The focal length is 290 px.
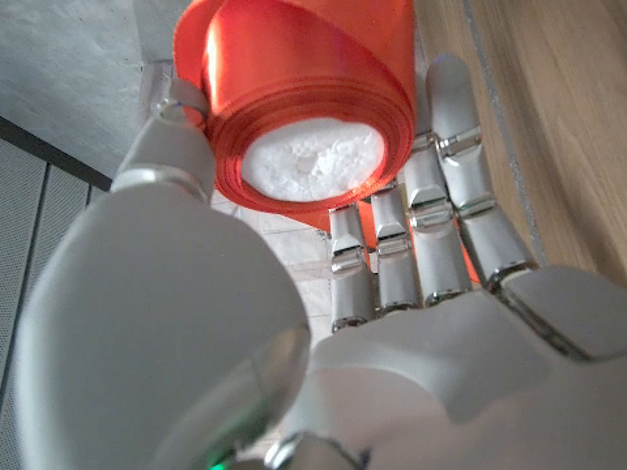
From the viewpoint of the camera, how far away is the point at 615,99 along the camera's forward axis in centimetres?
22.7

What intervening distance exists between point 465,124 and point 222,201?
0.73 meters

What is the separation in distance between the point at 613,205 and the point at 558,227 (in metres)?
0.07

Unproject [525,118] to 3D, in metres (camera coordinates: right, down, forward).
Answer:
(0.267, -0.135, 0.351)

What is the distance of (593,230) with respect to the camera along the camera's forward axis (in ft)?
0.85

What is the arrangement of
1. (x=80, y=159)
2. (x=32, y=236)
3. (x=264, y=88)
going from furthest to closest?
(x=80, y=159)
(x=32, y=236)
(x=264, y=88)

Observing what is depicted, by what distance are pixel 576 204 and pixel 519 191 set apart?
0.341 ft

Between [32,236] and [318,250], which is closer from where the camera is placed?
[318,250]

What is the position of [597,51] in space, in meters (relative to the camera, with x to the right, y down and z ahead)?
(0.247, -0.147, 0.240)

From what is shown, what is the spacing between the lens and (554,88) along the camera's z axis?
29.7 cm

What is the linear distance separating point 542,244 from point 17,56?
1.45 metres

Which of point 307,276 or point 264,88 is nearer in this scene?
point 264,88

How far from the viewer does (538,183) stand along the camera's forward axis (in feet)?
1.10

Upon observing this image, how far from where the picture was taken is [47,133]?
51.27 inches

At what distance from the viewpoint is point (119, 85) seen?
3.578 ft

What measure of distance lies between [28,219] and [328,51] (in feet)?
5.27

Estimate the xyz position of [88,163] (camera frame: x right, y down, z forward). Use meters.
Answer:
(-1.088, -0.316, 1.497)

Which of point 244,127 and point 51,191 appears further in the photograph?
point 51,191

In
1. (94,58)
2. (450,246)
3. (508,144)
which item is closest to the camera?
(450,246)

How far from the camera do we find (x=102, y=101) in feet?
3.77

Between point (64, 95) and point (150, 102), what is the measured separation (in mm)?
460

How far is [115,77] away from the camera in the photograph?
105.9 centimetres

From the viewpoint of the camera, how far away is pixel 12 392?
1111mm
